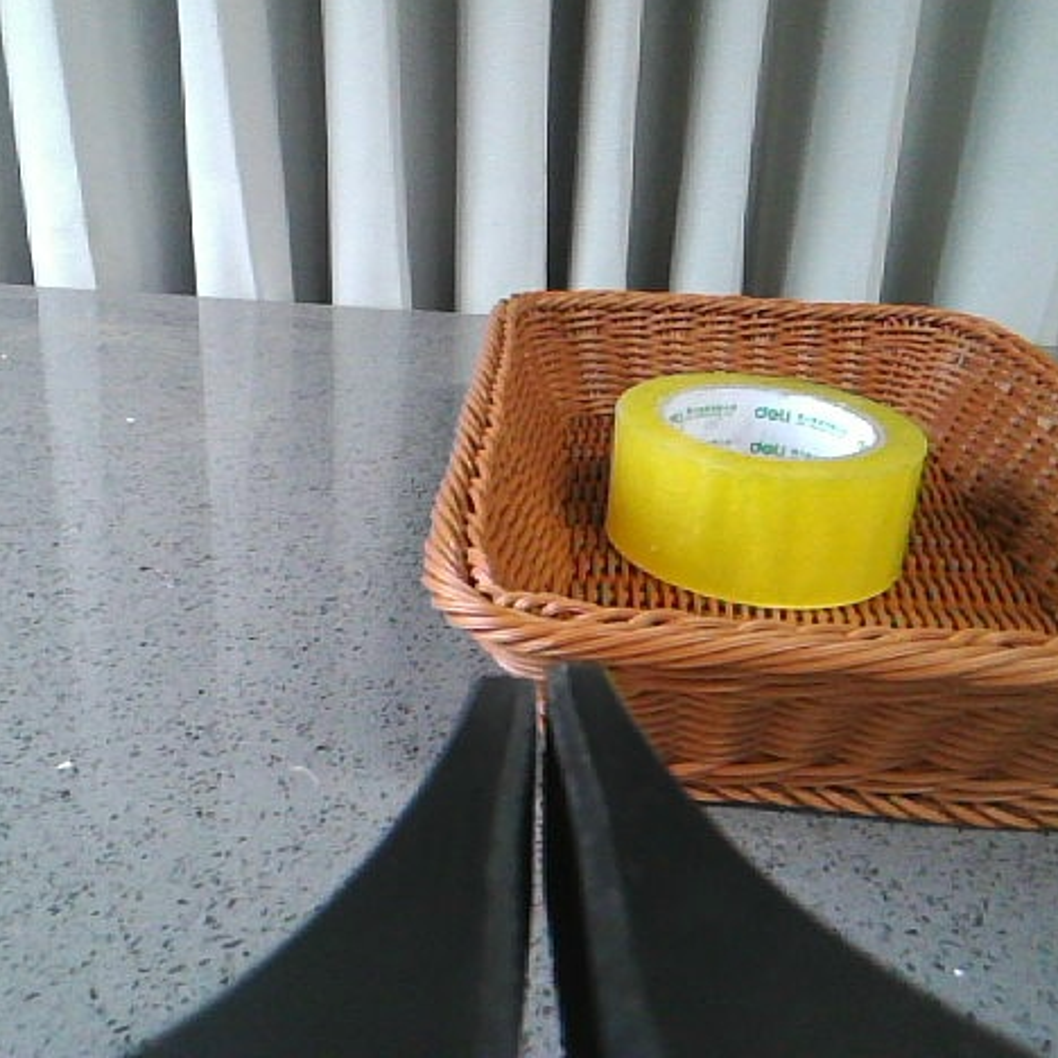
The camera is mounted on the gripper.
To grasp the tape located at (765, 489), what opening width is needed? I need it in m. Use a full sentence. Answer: The width across the tape located at (765, 489) works out to 0.105 m.
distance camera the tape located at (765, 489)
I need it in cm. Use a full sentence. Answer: The distance between the lens and the tape located at (765, 489) is 35.4 cm.
